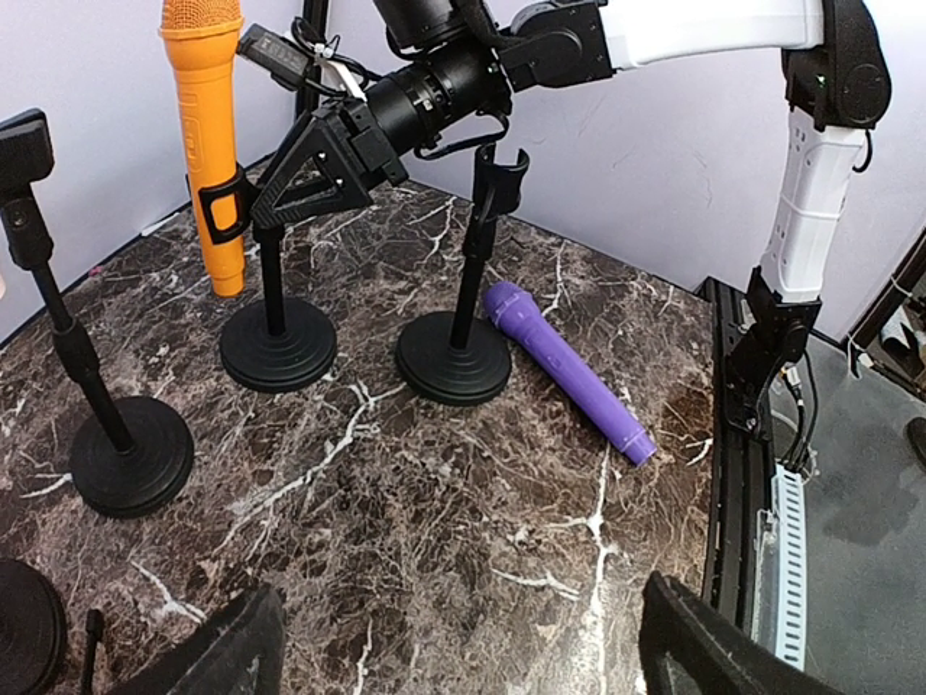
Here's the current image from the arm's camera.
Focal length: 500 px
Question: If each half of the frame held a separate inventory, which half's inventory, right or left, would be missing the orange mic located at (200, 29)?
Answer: right

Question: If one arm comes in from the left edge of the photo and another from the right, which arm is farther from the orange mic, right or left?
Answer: right

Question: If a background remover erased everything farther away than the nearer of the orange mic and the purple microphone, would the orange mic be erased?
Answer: no

